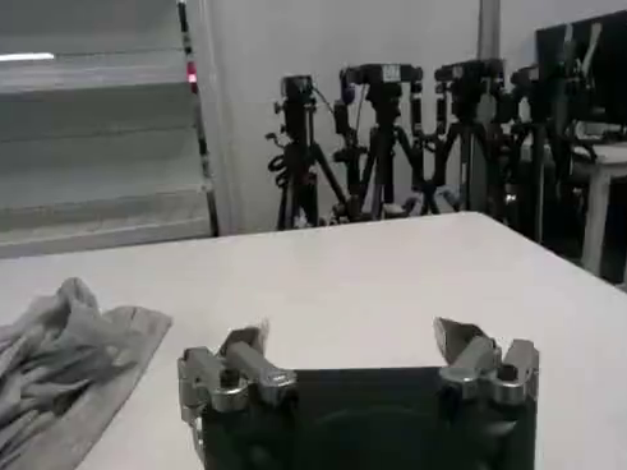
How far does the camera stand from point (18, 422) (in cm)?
30.3

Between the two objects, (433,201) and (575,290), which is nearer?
(575,290)

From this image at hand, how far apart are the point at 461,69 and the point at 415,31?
1.608ft

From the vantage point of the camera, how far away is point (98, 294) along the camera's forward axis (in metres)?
0.542

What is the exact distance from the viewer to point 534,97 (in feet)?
4.328

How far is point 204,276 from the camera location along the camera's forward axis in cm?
56.6

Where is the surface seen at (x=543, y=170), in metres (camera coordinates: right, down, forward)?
(0.735, -0.206, 1.299)

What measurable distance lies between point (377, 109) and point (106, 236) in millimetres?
808

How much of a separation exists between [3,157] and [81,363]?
4.135 ft

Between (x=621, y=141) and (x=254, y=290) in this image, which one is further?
(x=621, y=141)

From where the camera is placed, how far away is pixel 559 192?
49.27 inches

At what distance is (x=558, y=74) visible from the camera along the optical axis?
3.997 feet

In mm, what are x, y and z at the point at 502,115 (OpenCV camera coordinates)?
(545, -344, 1184)

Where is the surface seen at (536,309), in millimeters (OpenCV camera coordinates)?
(223, 74, 403)

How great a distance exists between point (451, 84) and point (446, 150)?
205 mm

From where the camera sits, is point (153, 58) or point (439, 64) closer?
point (153, 58)

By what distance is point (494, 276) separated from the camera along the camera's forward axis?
0.483 metres

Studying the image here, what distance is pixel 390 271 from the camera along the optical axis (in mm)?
524

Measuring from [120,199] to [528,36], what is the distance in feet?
5.522

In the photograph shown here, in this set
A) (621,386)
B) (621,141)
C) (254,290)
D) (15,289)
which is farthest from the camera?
(621,141)

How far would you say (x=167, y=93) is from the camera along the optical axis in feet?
4.392

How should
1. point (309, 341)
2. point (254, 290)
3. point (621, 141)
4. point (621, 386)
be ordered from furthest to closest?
point (621, 141), point (254, 290), point (309, 341), point (621, 386)

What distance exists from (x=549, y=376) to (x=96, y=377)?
0.364 metres
